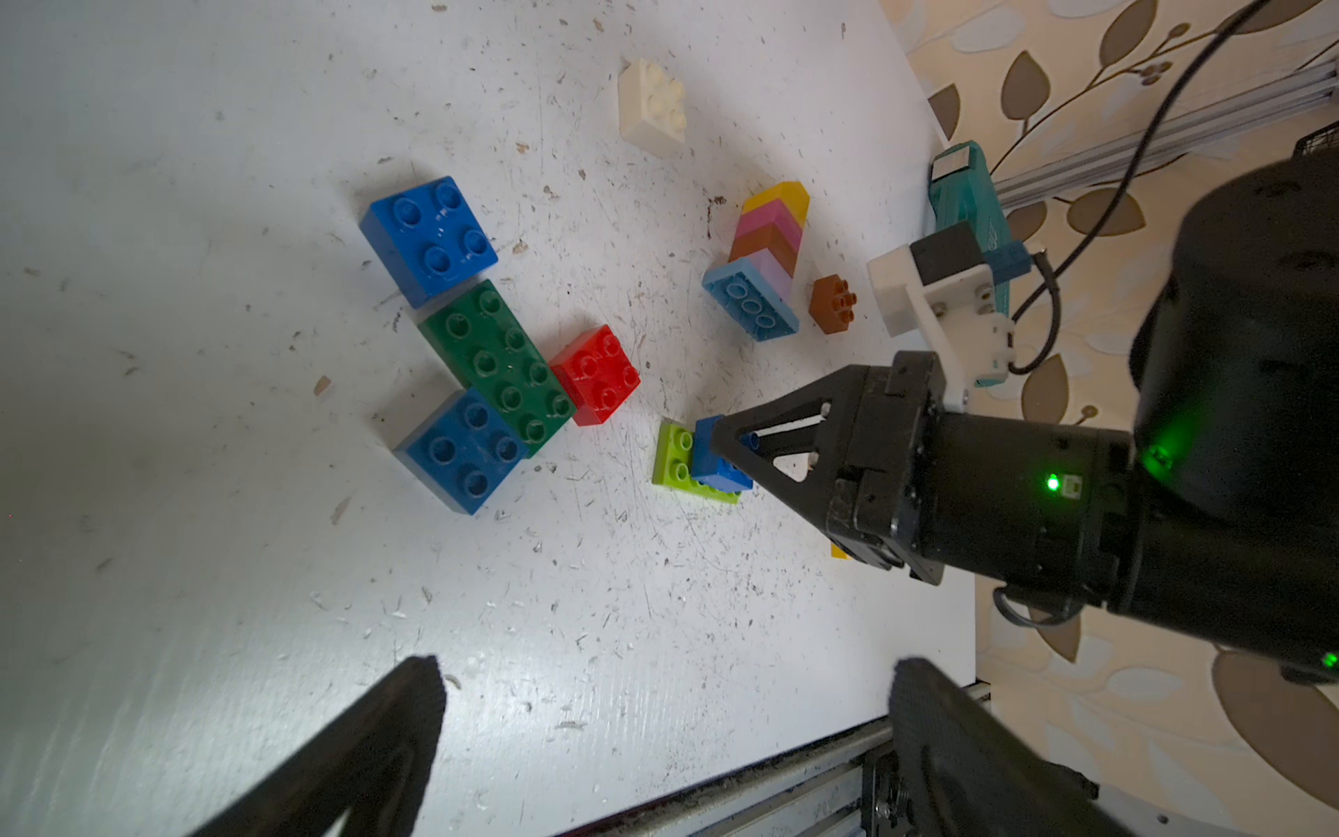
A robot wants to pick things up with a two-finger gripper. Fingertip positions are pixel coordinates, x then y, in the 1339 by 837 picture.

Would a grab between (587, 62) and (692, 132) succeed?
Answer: Yes

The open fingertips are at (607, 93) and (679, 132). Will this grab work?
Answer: Yes

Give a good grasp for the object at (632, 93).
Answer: [[591, 93], [691, 138]]

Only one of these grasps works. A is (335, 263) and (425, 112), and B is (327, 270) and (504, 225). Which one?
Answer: B

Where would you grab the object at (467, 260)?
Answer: [[358, 279], [485, 222]]

